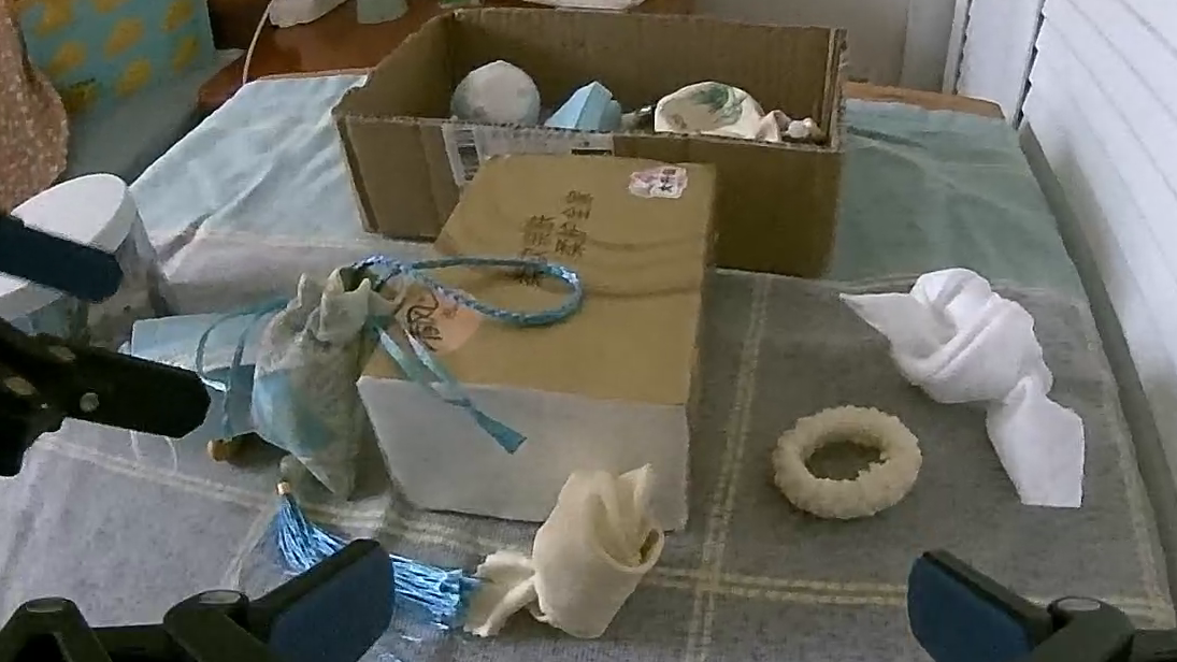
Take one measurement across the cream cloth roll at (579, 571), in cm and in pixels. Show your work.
Actual size: about 3.1 cm
Opposite edges: (538, 528), (618, 611)
Size in pixels = sqrt((618 - 538)^2 + (611 - 528)^2) = 115 px
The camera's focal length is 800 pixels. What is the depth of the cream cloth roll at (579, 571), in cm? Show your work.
Distance = focal length * actual size / size in pixels = 800 * 3.1 / 115 = 21.6 cm
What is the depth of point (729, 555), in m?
0.242
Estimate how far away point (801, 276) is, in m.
0.342
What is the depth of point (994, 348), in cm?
24.7
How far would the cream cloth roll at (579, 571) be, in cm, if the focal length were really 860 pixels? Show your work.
Distance = focal length * actual size / size in pixels = 860 * 3.1 / 115 = 23.2 cm
